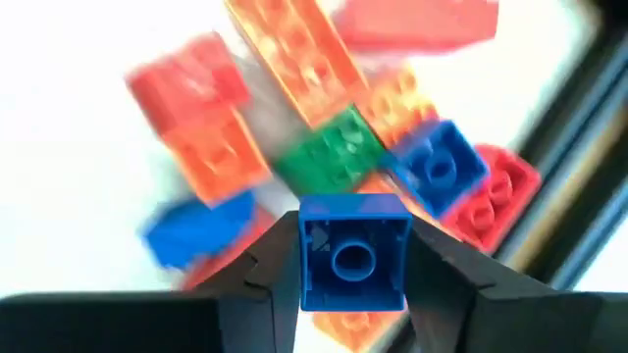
Q1. Guess how far the spot at pixel (x=532, y=174) is from the lens.
A1. ~160mm

Q2. Looking at this photo, what's the depth of the spot at pixel (x=23, y=176)?
A2. ~144mm

Q3. what's the real distance the spot at pixel (x=312, y=95) to the spot at pixel (x=408, y=69)
A3. ~45mm

Q4. Estimate how far the spot at pixel (x=125, y=69) lies from the spot at pixel (x=33, y=20) in the physical scene.
A4. ~38mm

Q5. Estimate the camera's range to the spot at pixel (x=312, y=95).
A5. ~136mm

Q6. how far away is the spot at pixel (x=292, y=16) from the camera in this shot
A6. ~127mm

Q7. Is the spot at pixel (x=125, y=69) less than 340mm away from where the picture was taken?
A7. yep

Q8. Give the depth of the spot at pixel (x=408, y=69) relative to the camera.
A8. ~142mm

